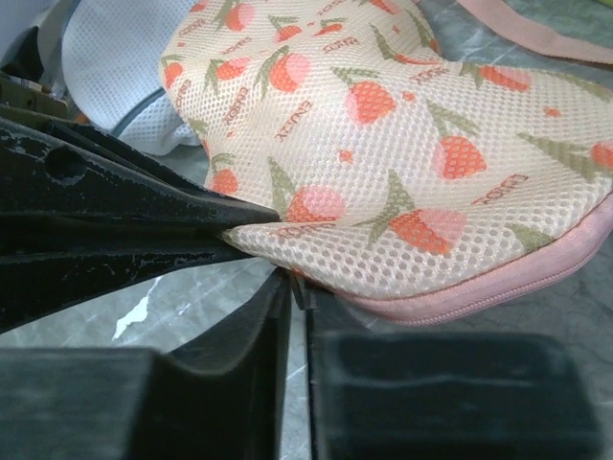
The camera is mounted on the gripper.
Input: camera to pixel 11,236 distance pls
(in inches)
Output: about 3.7 inches
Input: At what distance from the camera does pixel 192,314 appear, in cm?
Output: about 27.7 centimeters
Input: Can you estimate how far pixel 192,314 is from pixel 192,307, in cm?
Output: about 0.5 centimeters
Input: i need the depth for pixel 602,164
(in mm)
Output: about 129 millimeters
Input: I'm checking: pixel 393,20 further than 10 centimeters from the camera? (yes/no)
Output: yes
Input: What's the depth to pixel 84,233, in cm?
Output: about 10.7 centimeters
